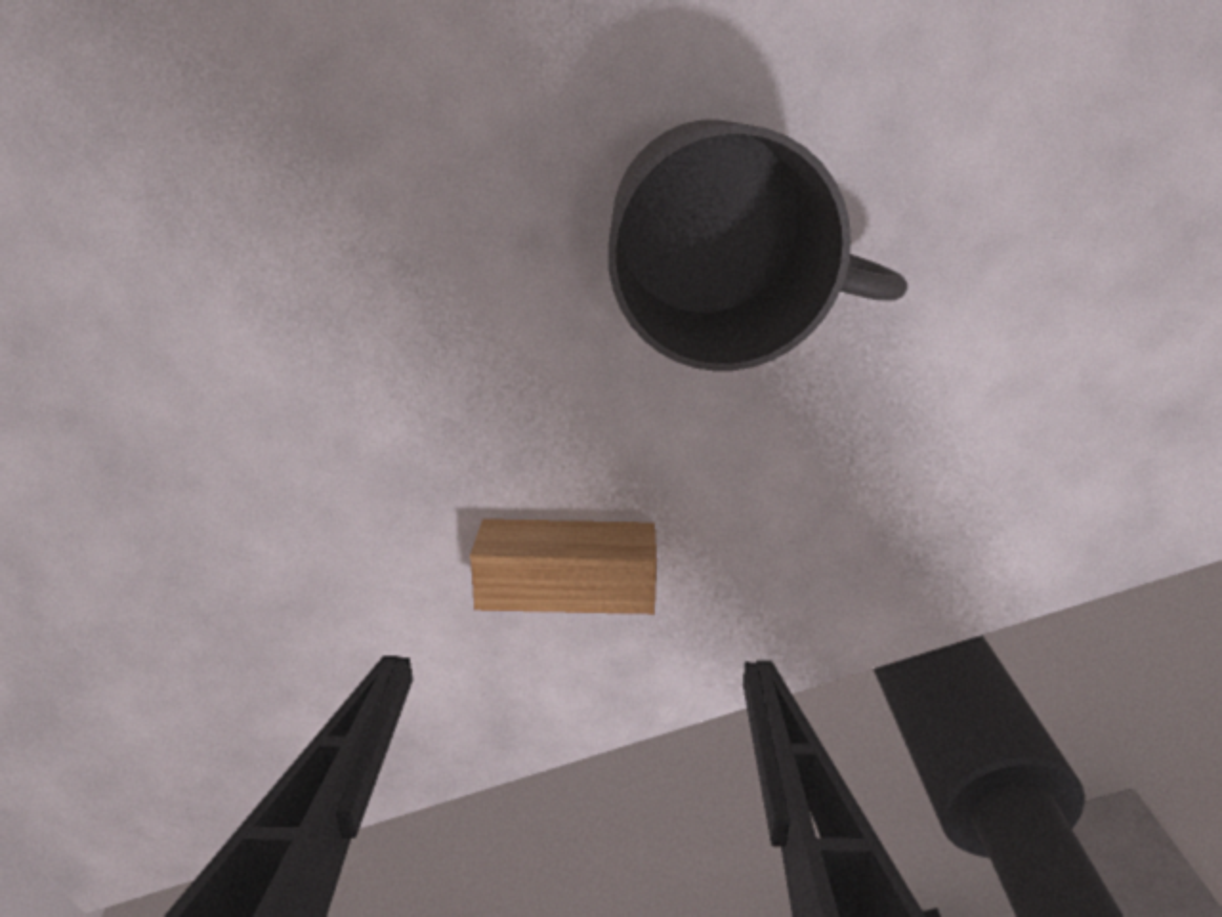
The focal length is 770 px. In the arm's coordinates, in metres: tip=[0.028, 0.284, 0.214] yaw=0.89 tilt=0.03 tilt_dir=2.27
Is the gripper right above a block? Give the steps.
Block: at (564, 566)
Spot straight below the gripper: (607, 322)
Error right in the image ≈ -0.021 m
Error up in the image ≈ -0.116 m
Image right, in the arm's axes = (cos(yaw), sin(yaw)) = (cos(0.89), sin(0.89)) = (0.629, 0.777)
Image up, in the arm's axes = (-sin(yaw), cos(yaw)) = (-0.777, 0.629)
Move = error right * image right + error up * image up = -0.021 * (0.629, 0.777) + (-0.116) * (-0.777, 0.629) = (0.077, -0.089) m
New position = tip + move = (0.028, 0.284) + (0.077, -0.089) = (0.105, 0.195) m
Distance to move = sqrt(0.077^2 + (-0.089)^2) = 0.118 m
Lined up (within 0.02 m)? 0.118 >= 0.02, so no
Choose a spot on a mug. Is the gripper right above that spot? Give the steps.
Mug: at (734, 245)
Spot straight below the gripper: (607, 322)
Error right in the image ≈ 0.060 m
Error up in the image ≈ 0.038 m
Image right, in the arm's axes = (cos(yaw), sin(yaw)) = (cos(0.89), sin(0.89)) = (0.629, 0.777)
Image up, in the arm's axes = (-sin(yaw), cos(yaw)) = (-0.777, 0.629)
Move = error right * image right + error up * image up = 0.060 * (0.629, 0.777) + 0.038 * (-0.777, 0.629) = (0.008, 0.071) m
New position = tip + move = (0.028, 0.284) + (0.008, 0.071) = (0.036, 0.355) m
Distance to move = sqrt(0.008^2 + 0.071^2) = 0.071 m
Lined up (within 0.02 m)? 0.071 >= 0.02, so no
